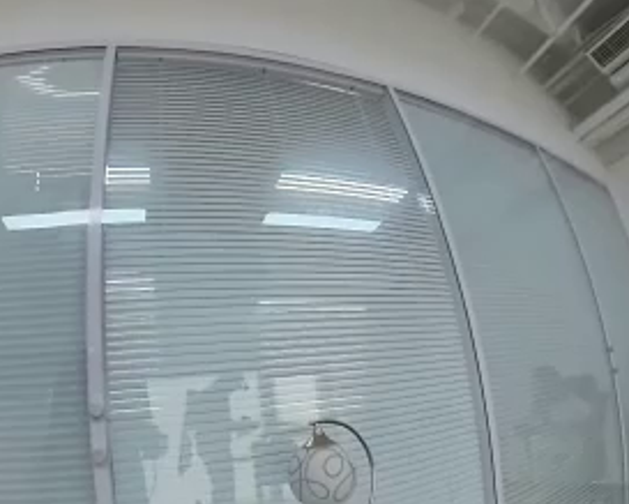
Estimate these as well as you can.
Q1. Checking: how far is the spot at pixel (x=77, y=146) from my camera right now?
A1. ~34.2 inches

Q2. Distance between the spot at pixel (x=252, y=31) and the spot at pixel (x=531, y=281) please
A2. ~58.9 inches

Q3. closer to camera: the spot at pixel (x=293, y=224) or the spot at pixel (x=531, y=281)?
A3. the spot at pixel (x=293, y=224)

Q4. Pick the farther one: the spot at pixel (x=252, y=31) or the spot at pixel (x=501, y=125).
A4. the spot at pixel (x=501, y=125)

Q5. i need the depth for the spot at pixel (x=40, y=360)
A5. ~22.7 inches

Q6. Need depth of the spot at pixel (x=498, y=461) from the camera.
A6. ~36.0 inches

